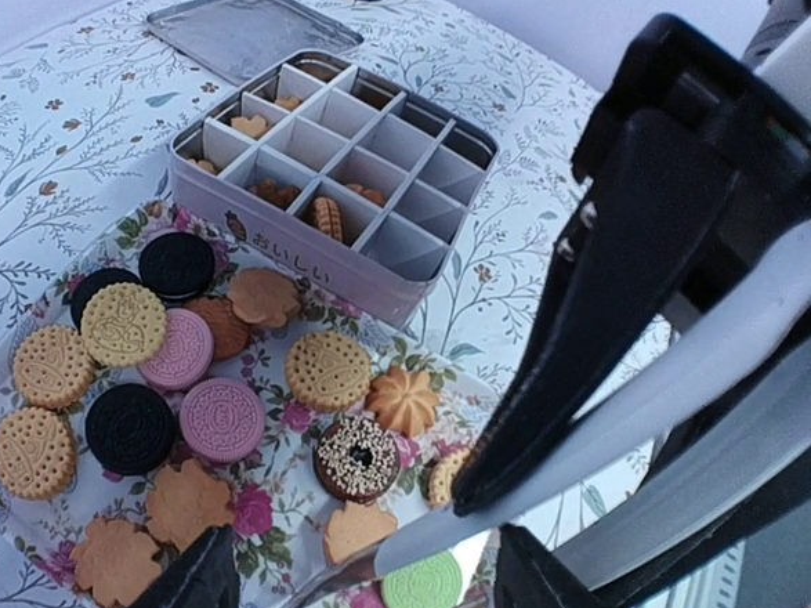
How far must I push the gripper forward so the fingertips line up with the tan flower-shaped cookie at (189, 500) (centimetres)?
About 7.6 centimetres.
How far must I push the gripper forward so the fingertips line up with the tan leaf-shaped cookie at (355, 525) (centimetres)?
About 8.5 centimetres.
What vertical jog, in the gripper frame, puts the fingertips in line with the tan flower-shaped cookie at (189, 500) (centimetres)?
The gripper should go 7.5 centimetres down.
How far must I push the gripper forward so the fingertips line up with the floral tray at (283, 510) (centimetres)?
About 9.3 centimetres.
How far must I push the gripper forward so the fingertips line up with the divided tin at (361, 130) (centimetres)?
About 29.6 centimetres.
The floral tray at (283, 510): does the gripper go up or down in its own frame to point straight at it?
The gripper should go down.
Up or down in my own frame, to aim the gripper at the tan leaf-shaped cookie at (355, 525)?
The gripper should go down.
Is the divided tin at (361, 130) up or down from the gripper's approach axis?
It's up in the gripper's frame.
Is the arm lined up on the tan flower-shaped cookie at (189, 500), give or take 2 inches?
no
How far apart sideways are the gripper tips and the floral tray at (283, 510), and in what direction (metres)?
From here, 0.041 metres left.
